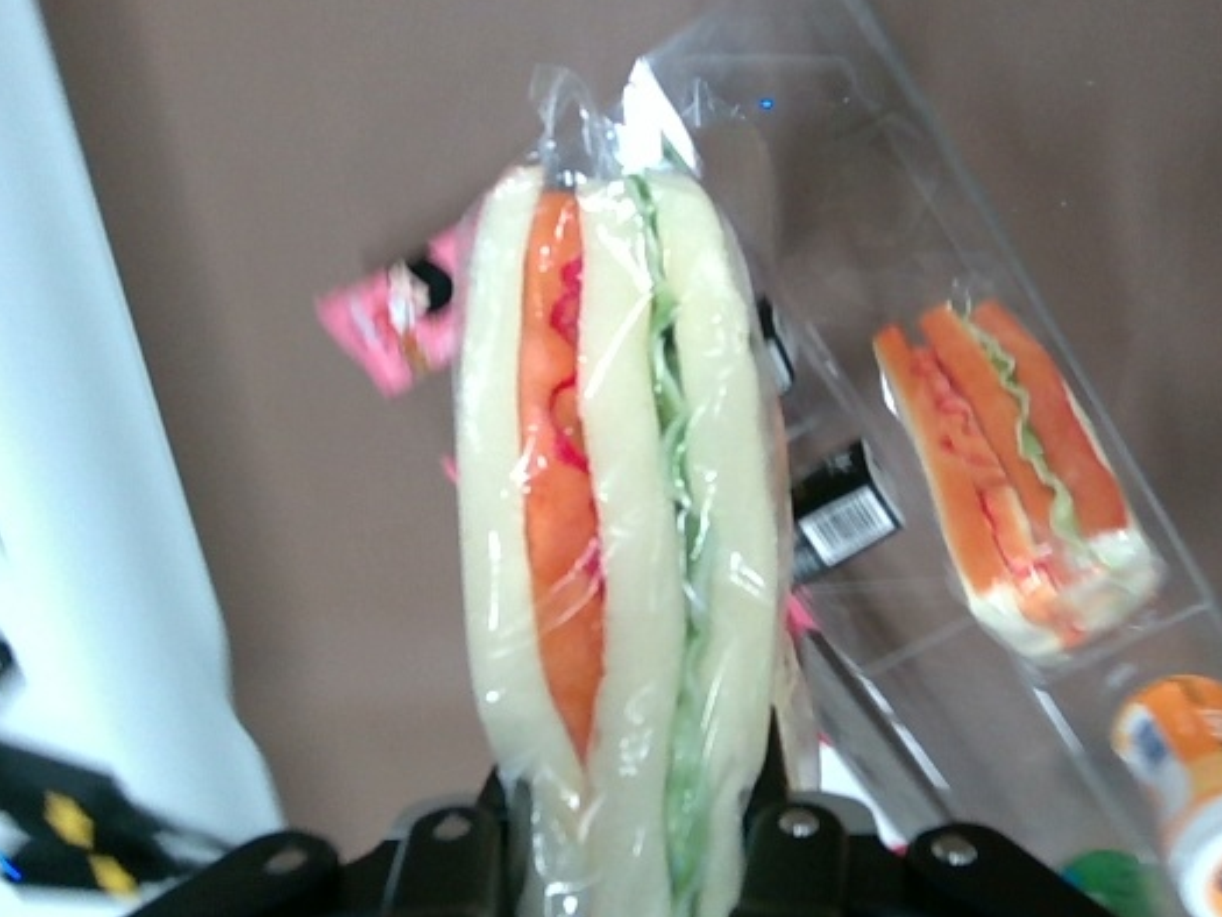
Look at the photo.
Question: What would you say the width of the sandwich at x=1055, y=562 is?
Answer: 4.9 cm

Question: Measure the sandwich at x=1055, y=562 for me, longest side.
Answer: 11.9 cm

